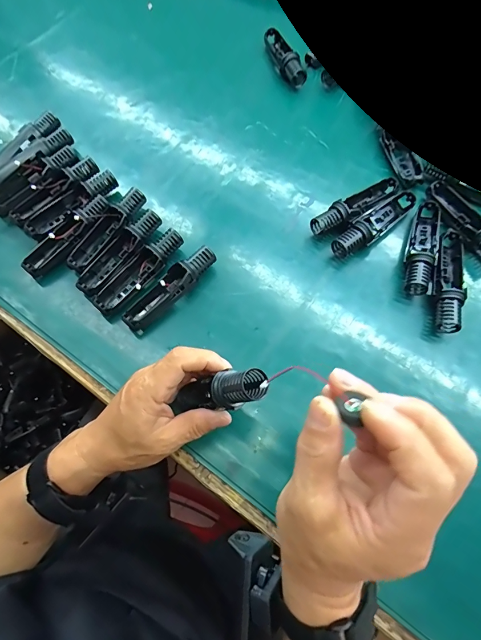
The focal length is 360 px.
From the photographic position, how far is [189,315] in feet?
1.322

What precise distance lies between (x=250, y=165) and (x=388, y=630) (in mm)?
511

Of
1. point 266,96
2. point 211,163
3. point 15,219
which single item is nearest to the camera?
point 15,219

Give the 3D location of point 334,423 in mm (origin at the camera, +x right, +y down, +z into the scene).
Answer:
(50, 55, 189)

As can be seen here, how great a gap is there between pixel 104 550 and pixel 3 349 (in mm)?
726

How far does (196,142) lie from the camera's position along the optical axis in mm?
503

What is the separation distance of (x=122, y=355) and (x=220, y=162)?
29.2 centimetres

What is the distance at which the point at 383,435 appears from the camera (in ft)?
0.561

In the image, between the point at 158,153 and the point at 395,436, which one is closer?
the point at 395,436

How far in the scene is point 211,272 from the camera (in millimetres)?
425

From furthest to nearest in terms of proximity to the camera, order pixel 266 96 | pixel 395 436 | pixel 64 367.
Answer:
pixel 266 96 → pixel 64 367 → pixel 395 436

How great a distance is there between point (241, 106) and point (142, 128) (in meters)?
0.146

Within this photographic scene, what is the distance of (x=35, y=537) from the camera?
0.986 feet

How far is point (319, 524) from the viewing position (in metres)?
0.183

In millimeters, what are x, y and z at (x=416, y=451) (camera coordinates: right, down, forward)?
(80, 61, 163)

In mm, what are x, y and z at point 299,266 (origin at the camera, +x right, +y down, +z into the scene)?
(69, -62, 426)

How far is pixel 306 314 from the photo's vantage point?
1.310 feet

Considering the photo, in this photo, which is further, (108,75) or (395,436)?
(108,75)

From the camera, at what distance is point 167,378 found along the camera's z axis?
0.915ft

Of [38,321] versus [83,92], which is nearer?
[38,321]

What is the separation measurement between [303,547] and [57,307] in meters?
0.347

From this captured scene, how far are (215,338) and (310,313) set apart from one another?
10.9cm

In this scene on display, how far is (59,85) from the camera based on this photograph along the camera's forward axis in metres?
0.557
